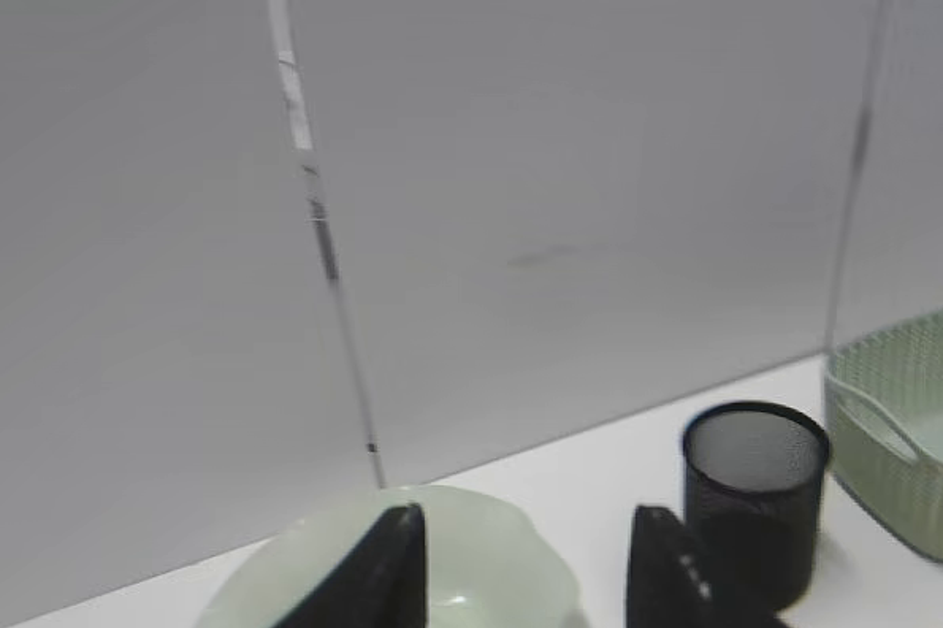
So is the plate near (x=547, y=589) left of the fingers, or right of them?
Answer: Right
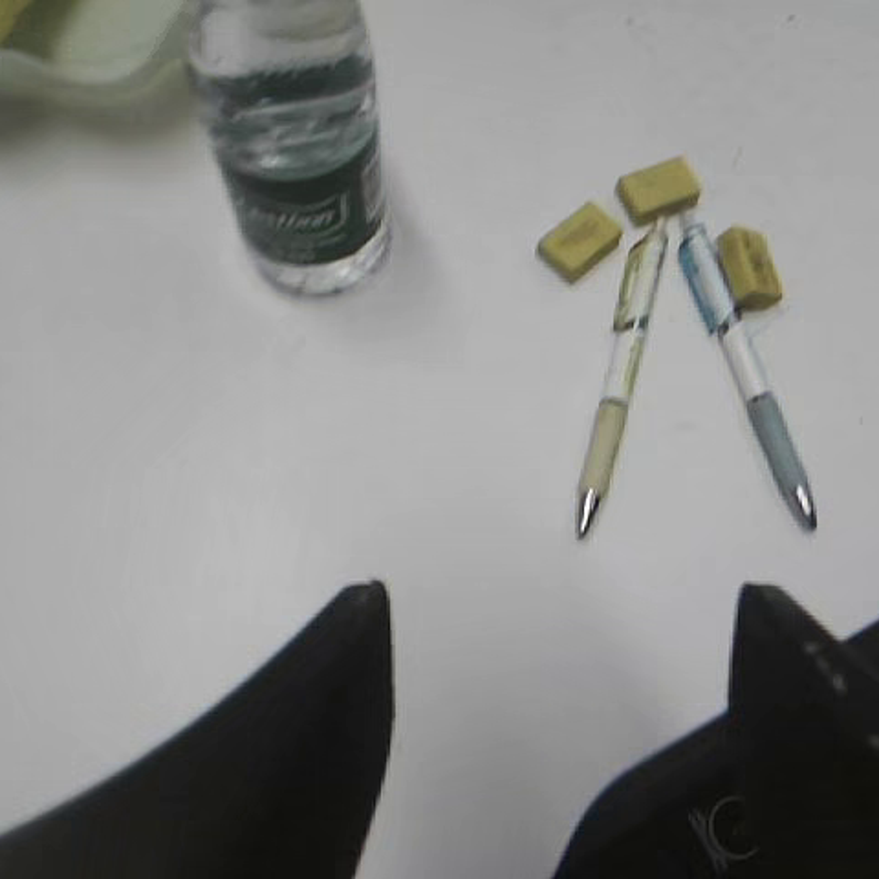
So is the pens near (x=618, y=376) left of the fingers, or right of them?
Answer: Right
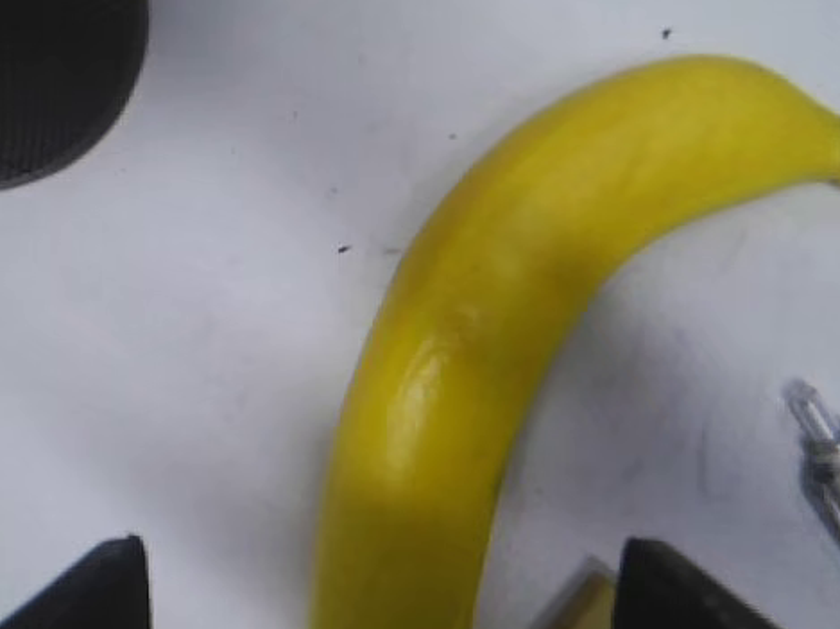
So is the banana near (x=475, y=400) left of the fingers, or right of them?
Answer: Right
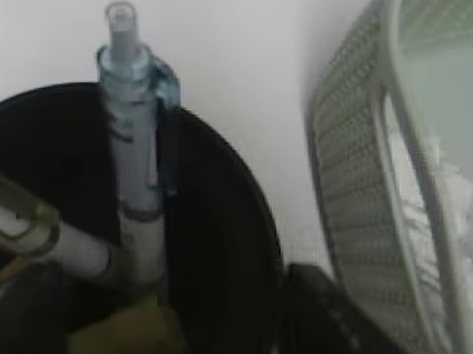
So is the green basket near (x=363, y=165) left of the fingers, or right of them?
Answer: Right
